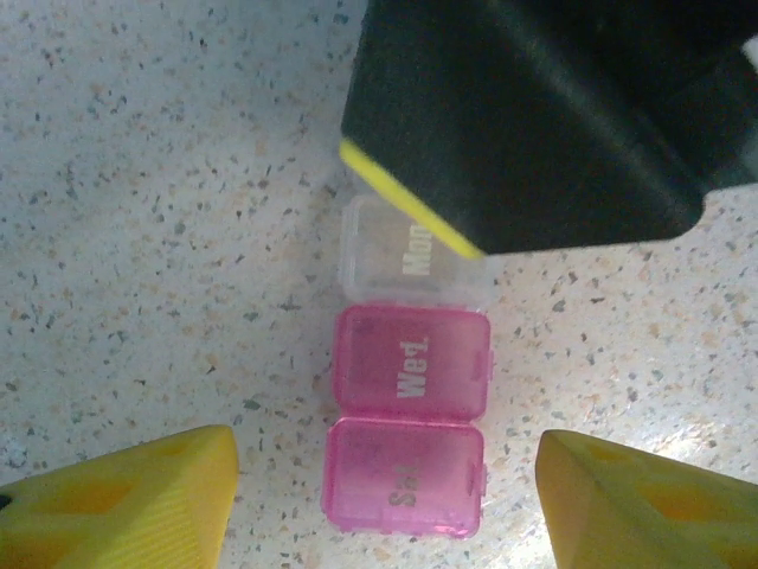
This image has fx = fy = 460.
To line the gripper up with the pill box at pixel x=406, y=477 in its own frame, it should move 0.2 inches to the right and 0.9 inches down.
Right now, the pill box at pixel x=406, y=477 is 1.1 inches from the gripper tips.
